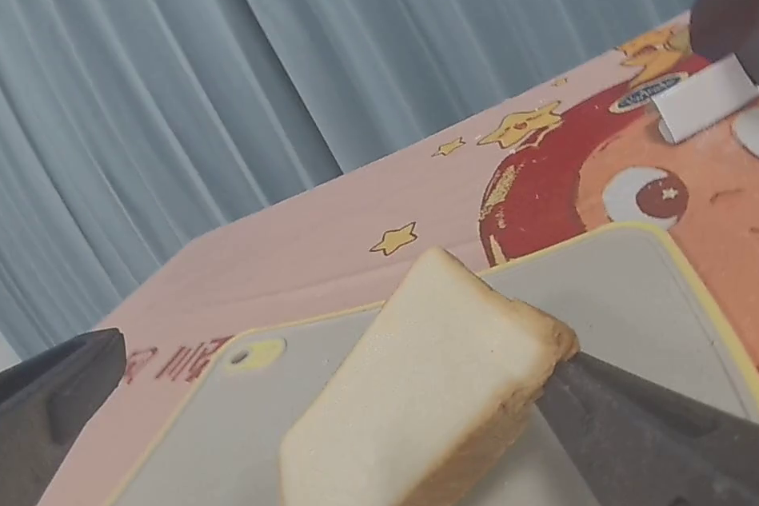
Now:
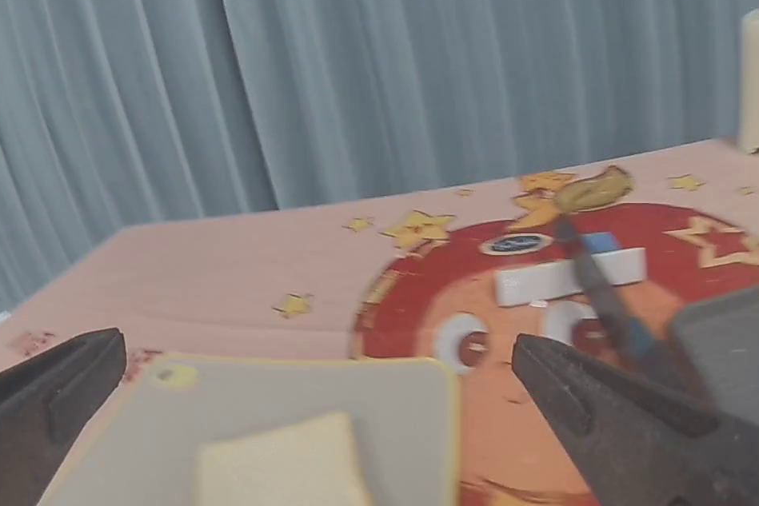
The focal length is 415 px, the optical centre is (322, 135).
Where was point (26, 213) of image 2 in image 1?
[106, 272]
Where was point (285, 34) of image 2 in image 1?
[318, 15]
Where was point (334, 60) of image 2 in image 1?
[375, 25]
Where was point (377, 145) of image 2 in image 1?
[444, 104]
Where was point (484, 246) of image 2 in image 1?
[612, 107]
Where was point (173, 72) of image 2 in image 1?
[215, 87]
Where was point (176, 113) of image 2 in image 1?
[229, 128]
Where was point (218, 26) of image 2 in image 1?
[249, 27]
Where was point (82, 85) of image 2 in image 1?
[131, 128]
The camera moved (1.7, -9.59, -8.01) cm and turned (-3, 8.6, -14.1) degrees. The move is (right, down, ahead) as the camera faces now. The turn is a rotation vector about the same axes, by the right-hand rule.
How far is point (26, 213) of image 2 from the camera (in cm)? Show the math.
Match in image 1: (106, 272)
Lens distortion: too large to triangulate
Estimated depth ≈ 152.6 cm
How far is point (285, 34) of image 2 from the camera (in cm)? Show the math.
Match in image 1: (318, 15)
Lens distortion: small
Without the rotation = (318, 15) rotated by (3, -8.6, 14.1) degrees = (288, -15)
Shift in y = -15 - 34 = -49 px
Pixels from centre = -15 - 135 = -150 px
Depth = (focal length · move down - pixels from centre · move ahead) / shift = (415 · (-9.59) - (-150) · (-8.01)) / (-49) = (-3979.85 - 1201.5) / (-49) = -5181.35 / (-49) = 105.7 cm
